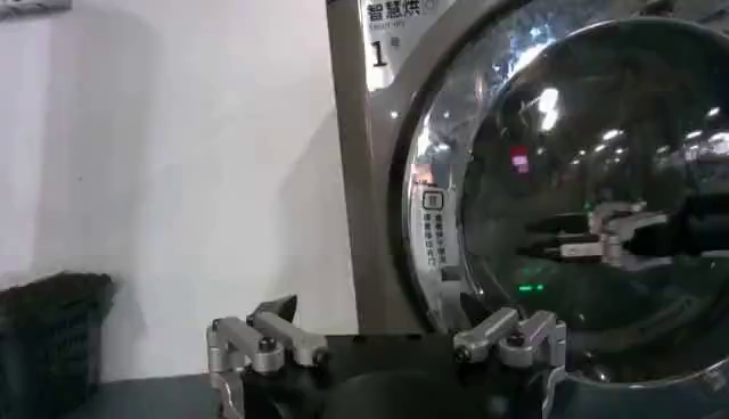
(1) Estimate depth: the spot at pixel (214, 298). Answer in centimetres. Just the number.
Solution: 129.3
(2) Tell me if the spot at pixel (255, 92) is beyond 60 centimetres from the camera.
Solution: yes
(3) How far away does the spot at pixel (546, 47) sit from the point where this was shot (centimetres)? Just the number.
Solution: 45.2
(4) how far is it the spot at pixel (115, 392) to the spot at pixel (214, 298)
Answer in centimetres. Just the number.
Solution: 45.1
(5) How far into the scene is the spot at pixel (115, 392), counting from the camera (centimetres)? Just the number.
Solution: 126.1
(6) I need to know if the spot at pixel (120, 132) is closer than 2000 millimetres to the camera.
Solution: yes
